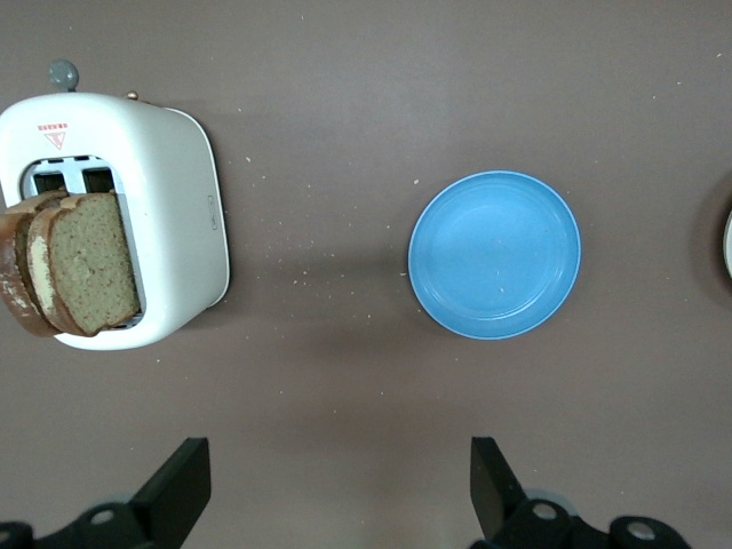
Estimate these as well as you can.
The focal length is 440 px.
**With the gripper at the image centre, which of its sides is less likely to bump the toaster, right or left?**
right

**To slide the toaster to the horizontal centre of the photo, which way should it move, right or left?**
right

